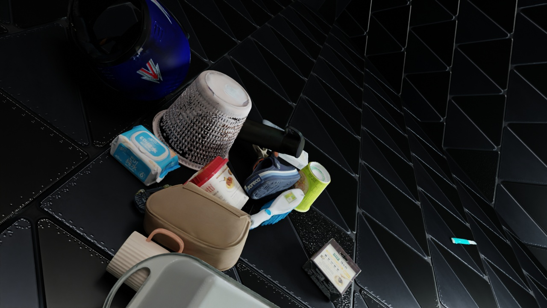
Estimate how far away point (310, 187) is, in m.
1.09
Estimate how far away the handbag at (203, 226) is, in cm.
76.4
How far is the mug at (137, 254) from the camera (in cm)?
67.6
